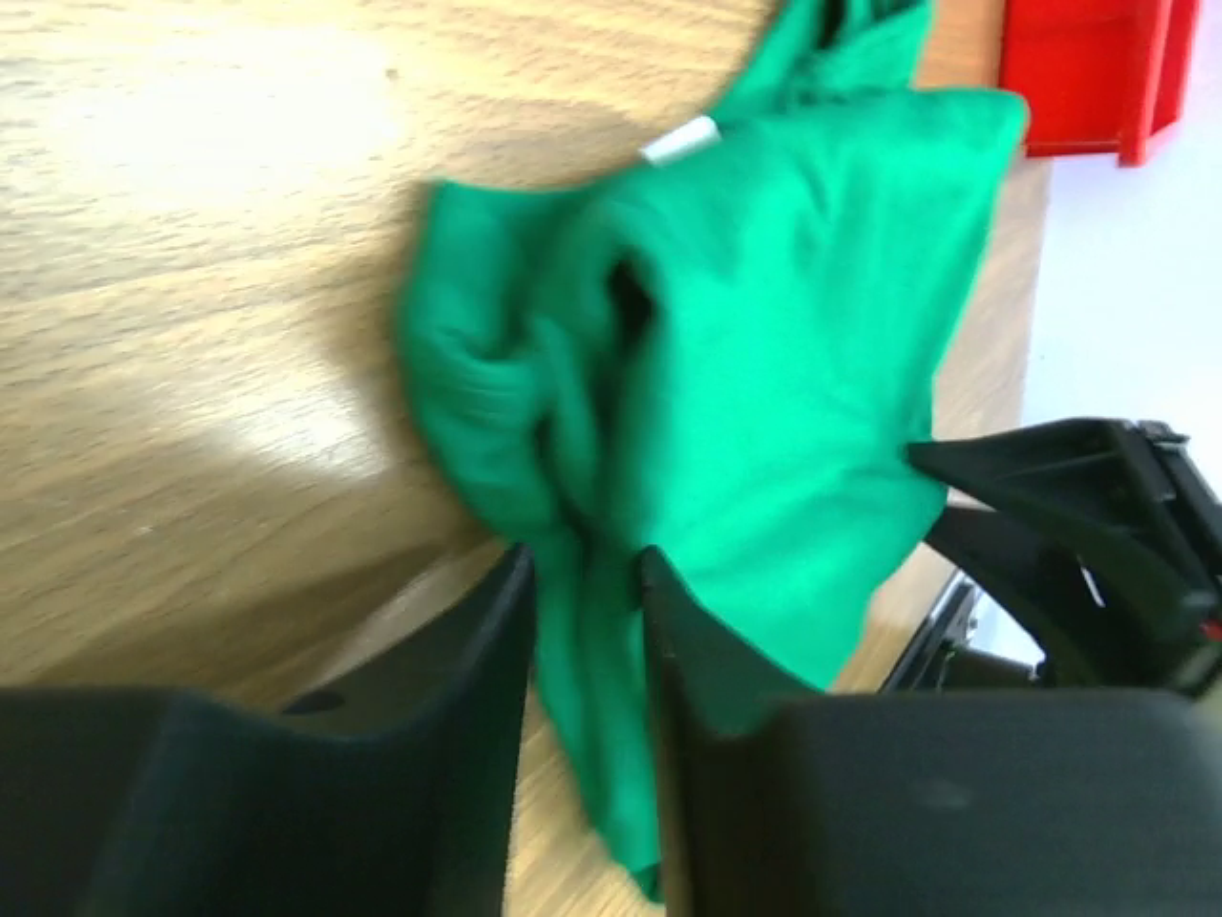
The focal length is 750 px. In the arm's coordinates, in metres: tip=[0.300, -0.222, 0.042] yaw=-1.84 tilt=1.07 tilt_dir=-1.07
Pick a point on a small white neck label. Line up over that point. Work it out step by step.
Small white neck label: at (694, 134)
Where the gripper would land: (504, 540)
Offset right in the picture ≈ 0.076 m
Offset up in the picture ≈ 0.095 m
Picture right, in the arm's axes = (cos(yaw), sin(yaw)) = (cos(-1.84), sin(-1.84)) = (-0.266, -0.964)
Picture up, in the arm's axes = (-sin(yaw), cos(yaw)) = (0.964, -0.266)
Move = offset right × picture right + offset up × picture up = 0.076 × (-0.266, -0.964) + 0.095 × (0.964, -0.266) = (0.071, -0.099) m
New position = tip + move = (0.300, -0.222) + (0.071, -0.099) = (0.371, -0.321) m
Distance to move = √(0.071² + (-0.099)²) = 0.122 m
Lined up already (within 0.02 m)? 0.122 ≥ 0.02, so no
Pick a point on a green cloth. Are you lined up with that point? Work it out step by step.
Green cloth: at (680, 358)
Where the gripper would land: (504, 540)
Offset right in the picture ≈ 0.017 m
Offset up in the picture ≈ 0.040 m
Picture right, in the arm's axes = (cos(yaw), sin(yaw)) = (cos(-1.84), sin(-1.84)) = (-0.266, -0.964)
Picture up, in the arm's axes = (-sin(yaw), cos(yaw)) = (0.964, -0.266)
Move = offset right × picture right + offset up × picture up = 0.017 × (-0.266, -0.964) + 0.040 × (0.964, -0.266) = (0.034, -0.027) m
New position = tip + move = (0.300, -0.222) + (0.034, -0.027) = (0.334, -0.249) m
Distance to move = √(0.034² + (-0.027)²) = 0.043 m
Lined up (within 0.02 m)? 0.043 ≥ 0.02, so no
